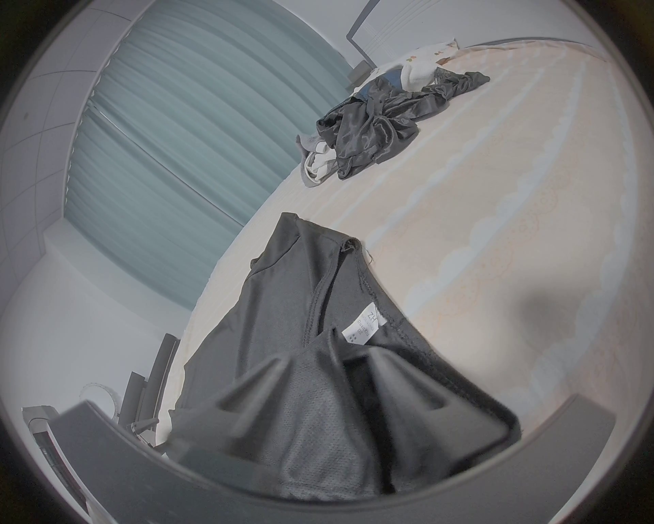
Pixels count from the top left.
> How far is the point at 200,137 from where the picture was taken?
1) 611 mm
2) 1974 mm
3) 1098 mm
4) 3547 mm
3) 1098 mm
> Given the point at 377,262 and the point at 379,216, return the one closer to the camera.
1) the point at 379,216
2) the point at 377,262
2) the point at 377,262
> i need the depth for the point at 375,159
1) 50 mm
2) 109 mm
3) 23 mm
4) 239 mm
4) 239 mm
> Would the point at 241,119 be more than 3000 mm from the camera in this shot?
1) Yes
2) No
2) No
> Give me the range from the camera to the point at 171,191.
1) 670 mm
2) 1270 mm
2) 1270 mm
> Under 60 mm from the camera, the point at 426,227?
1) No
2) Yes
1) No
